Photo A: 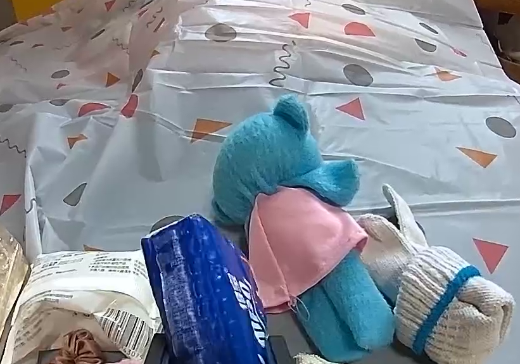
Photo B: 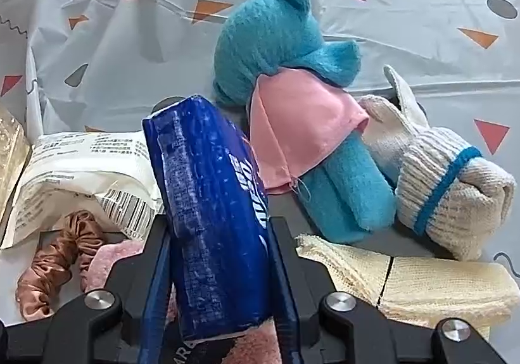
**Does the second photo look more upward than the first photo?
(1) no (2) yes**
(1) no

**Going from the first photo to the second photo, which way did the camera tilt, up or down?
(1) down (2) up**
(1) down

